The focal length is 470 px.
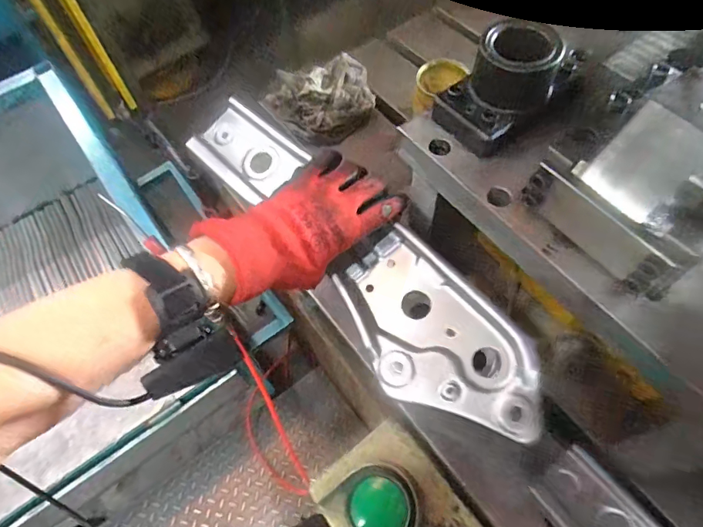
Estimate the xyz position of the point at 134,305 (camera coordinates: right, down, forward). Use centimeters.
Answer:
(-14.4, 2.8, 31.0)

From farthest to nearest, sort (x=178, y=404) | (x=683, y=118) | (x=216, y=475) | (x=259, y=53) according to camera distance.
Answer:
(x=259, y=53), (x=216, y=475), (x=178, y=404), (x=683, y=118)

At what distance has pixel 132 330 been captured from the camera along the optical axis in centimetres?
31.3

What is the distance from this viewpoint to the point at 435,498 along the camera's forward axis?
52.0 cm

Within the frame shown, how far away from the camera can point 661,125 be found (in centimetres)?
32.5

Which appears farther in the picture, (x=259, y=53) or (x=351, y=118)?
(x=259, y=53)

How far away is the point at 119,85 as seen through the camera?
715 mm

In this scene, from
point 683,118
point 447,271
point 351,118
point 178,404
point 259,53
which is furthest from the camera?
point 259,53

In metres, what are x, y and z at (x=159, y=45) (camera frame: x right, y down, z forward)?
(-0.987, -1.117, 2.393)

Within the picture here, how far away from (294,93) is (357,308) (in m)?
0.51

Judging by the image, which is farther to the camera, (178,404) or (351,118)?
(178,404)

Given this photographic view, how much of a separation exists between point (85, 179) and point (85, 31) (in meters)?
0.68

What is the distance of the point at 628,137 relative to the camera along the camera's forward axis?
0.34 m

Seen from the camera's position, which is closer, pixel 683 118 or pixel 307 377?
pixel 683 118

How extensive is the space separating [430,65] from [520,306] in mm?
384

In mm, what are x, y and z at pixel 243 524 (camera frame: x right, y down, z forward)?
(-273, 657, 1174)

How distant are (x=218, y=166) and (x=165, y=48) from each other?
7.636 ft

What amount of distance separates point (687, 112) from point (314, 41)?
2266 mm

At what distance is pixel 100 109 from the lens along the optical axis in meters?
0.73

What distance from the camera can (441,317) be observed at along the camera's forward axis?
0.41m

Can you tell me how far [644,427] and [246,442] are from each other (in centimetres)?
104.2

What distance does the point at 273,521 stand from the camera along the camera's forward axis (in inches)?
46.15

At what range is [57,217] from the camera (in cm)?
123.4
